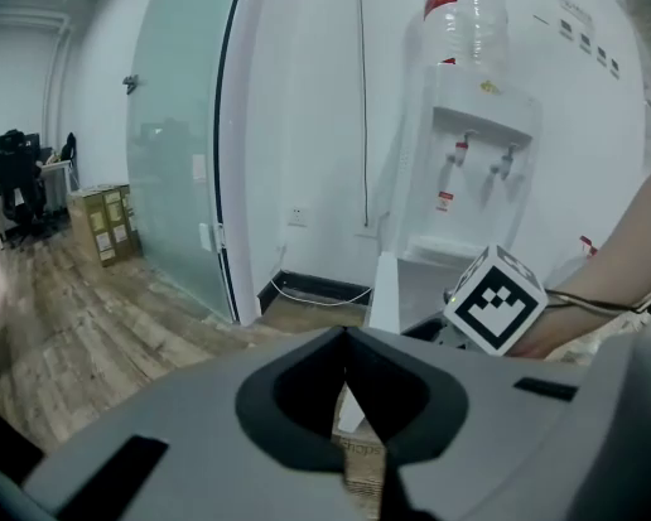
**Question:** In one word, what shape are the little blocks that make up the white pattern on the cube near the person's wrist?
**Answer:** Squares

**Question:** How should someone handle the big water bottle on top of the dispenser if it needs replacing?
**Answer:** Grip it firmly with both hands and keep it upright until it's ready to be tipped into place, so it doesn't spill.

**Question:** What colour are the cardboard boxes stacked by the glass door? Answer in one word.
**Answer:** Brown

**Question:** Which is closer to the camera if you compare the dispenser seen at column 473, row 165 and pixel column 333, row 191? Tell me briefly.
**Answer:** The dispenser seen at column 473, row 165 is in front.

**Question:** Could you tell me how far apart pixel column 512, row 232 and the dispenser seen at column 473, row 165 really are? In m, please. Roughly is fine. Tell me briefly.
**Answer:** The distance is about 0.21 m.

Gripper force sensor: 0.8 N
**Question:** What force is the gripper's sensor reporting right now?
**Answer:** The gripper's force sensor is reporting 0.8 N.

